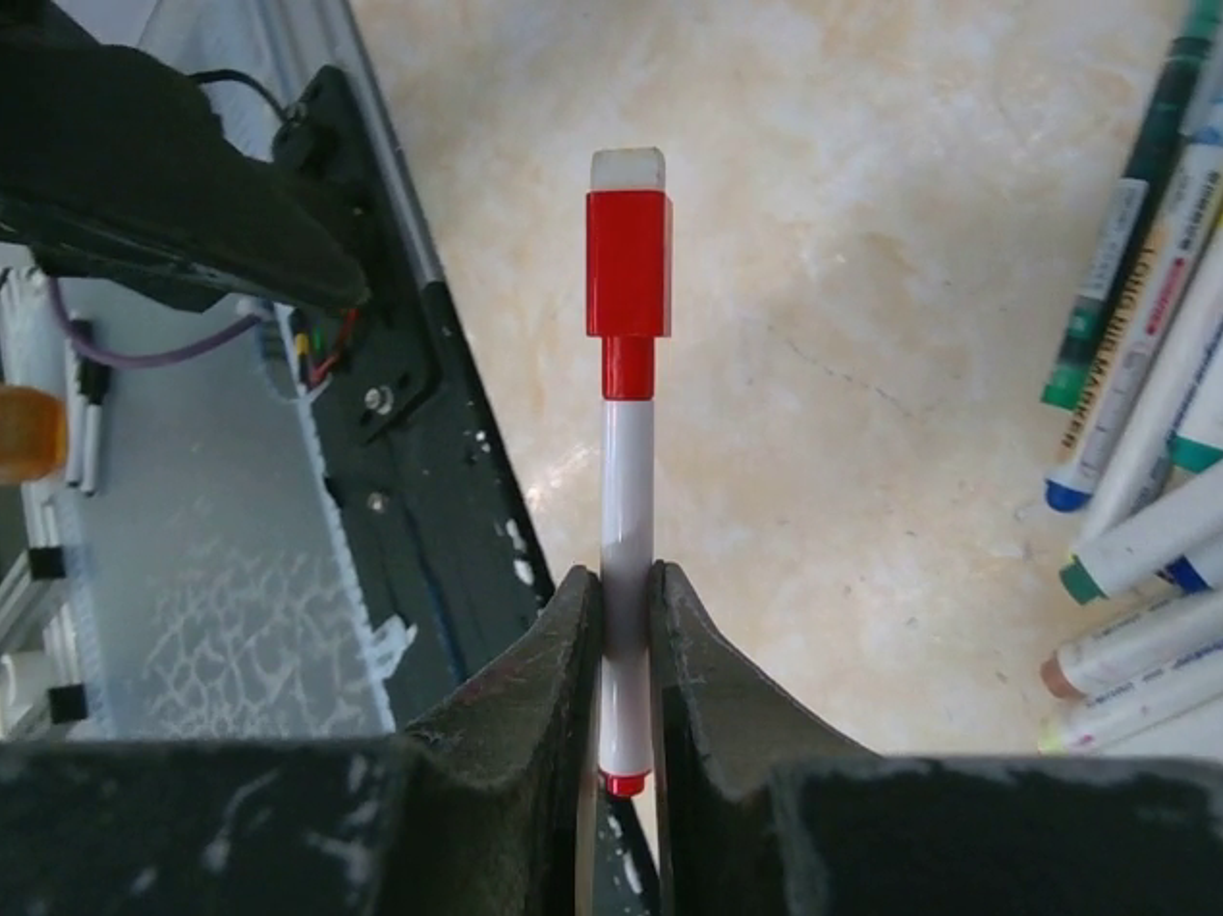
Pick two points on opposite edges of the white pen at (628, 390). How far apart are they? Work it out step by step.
Real size ≈ 10.6 cm
Edges: (628, 149), (628, 795)
Size in the image = 795 − 149 = 646 px
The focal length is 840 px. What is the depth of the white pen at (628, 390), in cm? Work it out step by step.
Depth = focal length × real size / size in the image = 840 × 10.6 / 646 = 13.8 cm
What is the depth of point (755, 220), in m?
0.284
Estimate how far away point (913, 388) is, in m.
0.249
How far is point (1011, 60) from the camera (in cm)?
23.1
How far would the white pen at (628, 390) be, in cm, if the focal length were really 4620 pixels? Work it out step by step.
Depth = focal length × real size / size in the image = 4620 × 10.6 / 646 = 75.8 cm
